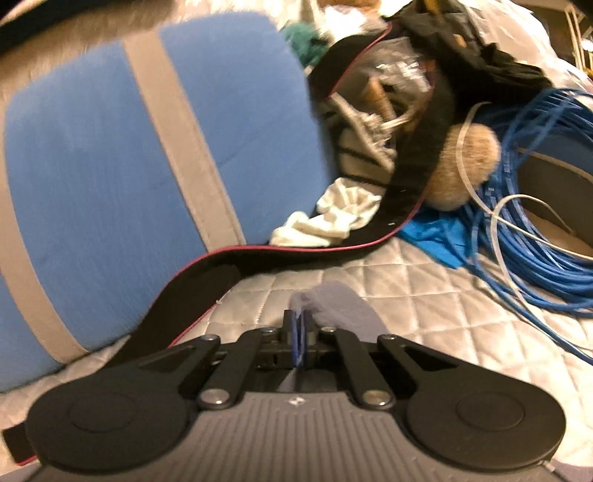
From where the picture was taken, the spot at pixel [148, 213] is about 22.7 cm away.
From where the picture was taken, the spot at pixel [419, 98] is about 27.3 cm away.
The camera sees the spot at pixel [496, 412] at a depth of 4.0 cm.
